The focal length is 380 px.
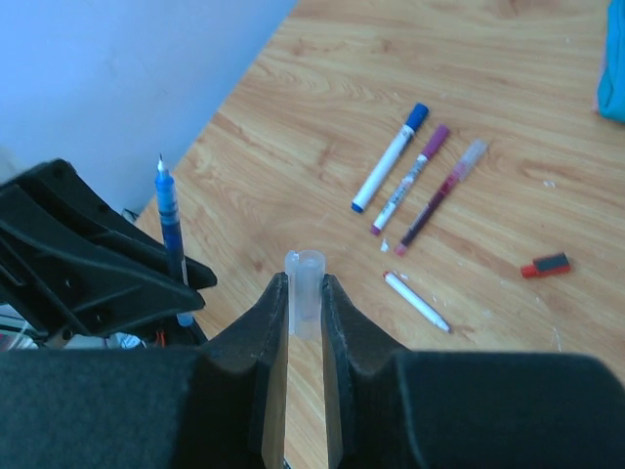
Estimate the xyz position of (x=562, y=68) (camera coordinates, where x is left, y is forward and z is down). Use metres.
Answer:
(-0.248, 0.369, -0.160)

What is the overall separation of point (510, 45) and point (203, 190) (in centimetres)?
47.7

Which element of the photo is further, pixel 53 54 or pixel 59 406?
pixel 53 54

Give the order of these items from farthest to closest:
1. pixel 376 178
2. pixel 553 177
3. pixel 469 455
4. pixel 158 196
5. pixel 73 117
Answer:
pixel 73 117, pixel 376 178, pixel 553 177, pixel 158 196, pixel 469 455

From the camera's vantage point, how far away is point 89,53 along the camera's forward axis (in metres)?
0.62

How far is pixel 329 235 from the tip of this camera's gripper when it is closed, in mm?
300

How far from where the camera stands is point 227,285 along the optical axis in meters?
0.51

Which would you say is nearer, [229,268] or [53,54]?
[229,268]

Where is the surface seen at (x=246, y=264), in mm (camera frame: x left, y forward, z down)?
(84, 506, 43)

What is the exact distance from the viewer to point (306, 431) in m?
0.36

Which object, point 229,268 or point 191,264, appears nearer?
point 191,264

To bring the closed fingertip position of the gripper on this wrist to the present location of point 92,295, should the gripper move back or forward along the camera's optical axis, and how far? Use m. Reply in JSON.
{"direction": "forward", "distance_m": 0.076}

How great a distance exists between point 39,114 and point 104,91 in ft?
0.35

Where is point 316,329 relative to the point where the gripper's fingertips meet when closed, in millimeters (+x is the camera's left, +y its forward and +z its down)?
(-9, 2, 19)

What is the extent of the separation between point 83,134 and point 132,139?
8.1 cm

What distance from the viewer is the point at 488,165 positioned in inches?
14.60

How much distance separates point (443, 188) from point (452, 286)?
0.10 m

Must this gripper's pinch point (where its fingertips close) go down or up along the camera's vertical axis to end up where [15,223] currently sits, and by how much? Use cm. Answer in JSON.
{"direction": "up", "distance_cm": 2.4}

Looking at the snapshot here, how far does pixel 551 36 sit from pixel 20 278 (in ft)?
1.66

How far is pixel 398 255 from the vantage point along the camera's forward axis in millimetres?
385

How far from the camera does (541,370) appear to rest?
0.03 meters

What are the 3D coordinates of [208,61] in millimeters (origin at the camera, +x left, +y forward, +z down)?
(196, 731, -331)

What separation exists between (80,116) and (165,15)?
23.0cm

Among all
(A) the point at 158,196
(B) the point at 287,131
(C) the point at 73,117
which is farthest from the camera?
(C) the point at 73,117

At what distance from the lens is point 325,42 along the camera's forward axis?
2.017 feet

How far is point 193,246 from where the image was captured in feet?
1.93

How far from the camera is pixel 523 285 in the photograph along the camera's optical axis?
0.31 meters
